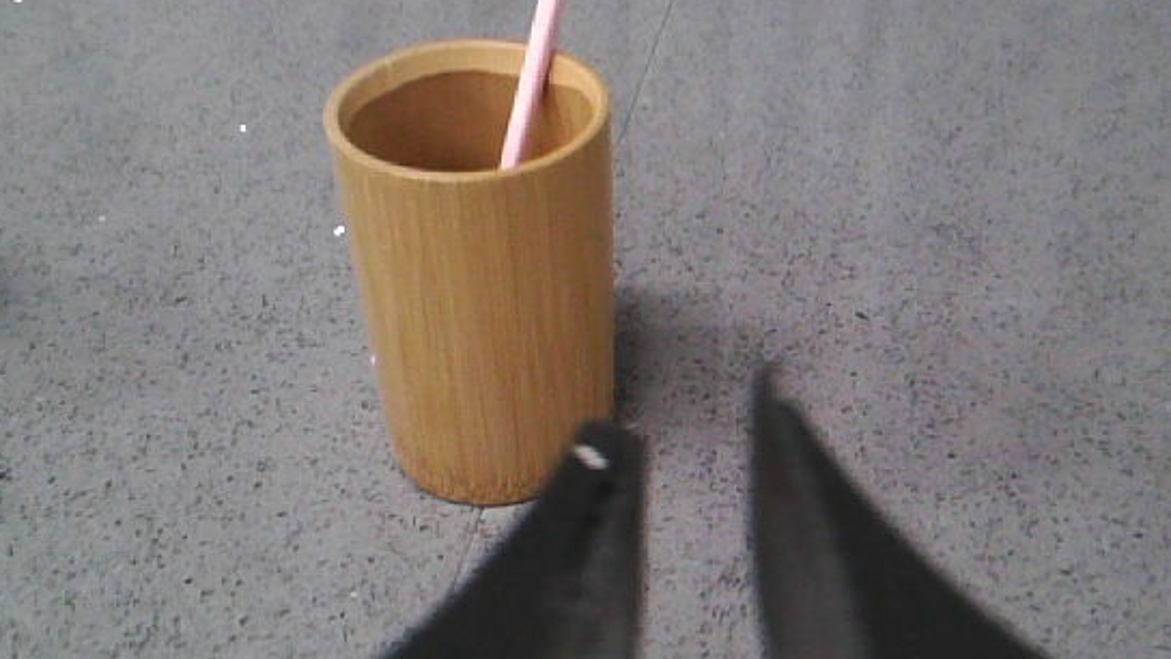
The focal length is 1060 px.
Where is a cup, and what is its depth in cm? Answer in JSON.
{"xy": [478, 259], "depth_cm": 29.4}
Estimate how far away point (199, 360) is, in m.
0.408
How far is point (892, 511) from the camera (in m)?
0.351
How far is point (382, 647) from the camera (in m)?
0.312
